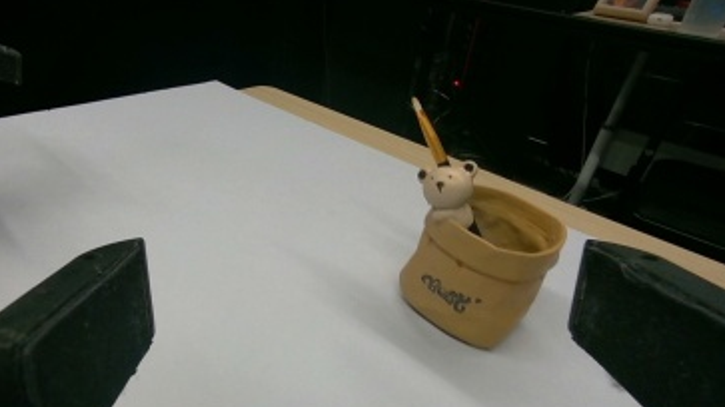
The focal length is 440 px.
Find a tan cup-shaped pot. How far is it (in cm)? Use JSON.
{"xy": [472, 276], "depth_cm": 24.4}
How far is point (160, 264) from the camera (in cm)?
31.3
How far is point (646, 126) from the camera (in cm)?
133.3
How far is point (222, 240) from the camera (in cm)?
34.3
